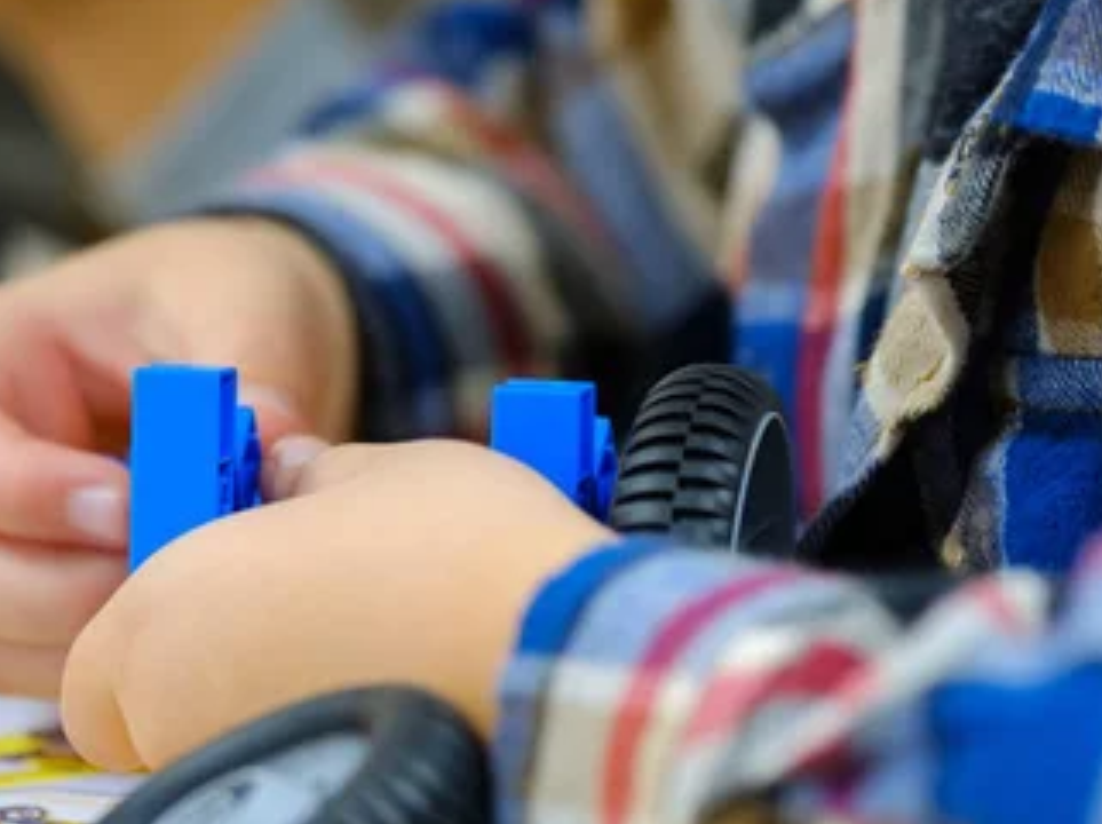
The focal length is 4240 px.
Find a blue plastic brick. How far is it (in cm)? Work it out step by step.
Location: (187, 454)
Opposite edges: (159, 551), (200, 365)
Span in the image = sqrt((200 - 159)^2 + (551 - 365)^2) = 190 px
Real span: about 3.2 cm
Depth = focal length * real span / span in the image = 4240 * 3.2 / 190 = 71.4 cm
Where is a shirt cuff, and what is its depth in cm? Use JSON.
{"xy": [523, 760], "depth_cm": 62.1}
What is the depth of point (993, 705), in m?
0.58
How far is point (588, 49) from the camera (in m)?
1.10
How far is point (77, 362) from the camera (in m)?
0.86
